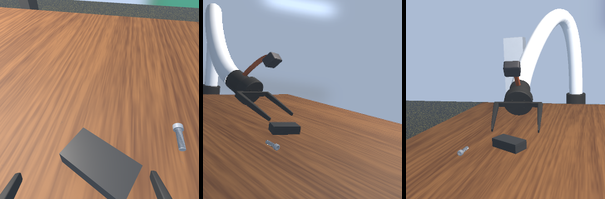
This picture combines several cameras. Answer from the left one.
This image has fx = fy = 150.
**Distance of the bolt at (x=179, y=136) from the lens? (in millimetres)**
187 mm

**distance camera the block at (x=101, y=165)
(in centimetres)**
14.6 cm

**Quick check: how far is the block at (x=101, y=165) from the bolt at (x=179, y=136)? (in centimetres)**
10.7 cm

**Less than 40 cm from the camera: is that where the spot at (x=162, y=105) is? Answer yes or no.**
yes

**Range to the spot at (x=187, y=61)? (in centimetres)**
32.8 cm

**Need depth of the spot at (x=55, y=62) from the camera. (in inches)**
12.2 in

